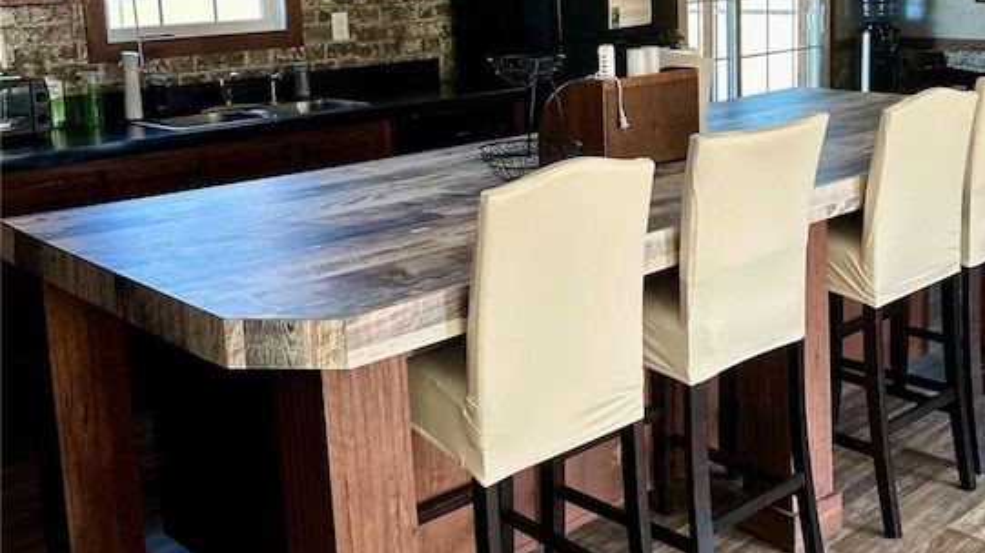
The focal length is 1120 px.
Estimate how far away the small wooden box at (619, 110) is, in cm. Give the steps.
Edge pixels: (538, 126), (700, 113)
Real size ≈ 40.3 cm
Apparent size = √((700 − 538)² + (126 − 113)²) = 163 px
Depth = focal length × real size ÷ apparent size = 1120 × 40.3 ÷ 163 = 276.9 cm
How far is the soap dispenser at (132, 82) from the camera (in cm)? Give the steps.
Edge pixels: (129, 50), (134, 124)
Real size ≈ 28.5 cm
Apparent size = √((134 − 129)² + (124 − 50)²) = 74 px
Depth = focal length × real size ÷ apparent size = 1120 × 28.5 ÷ 74 = 431.4 cm
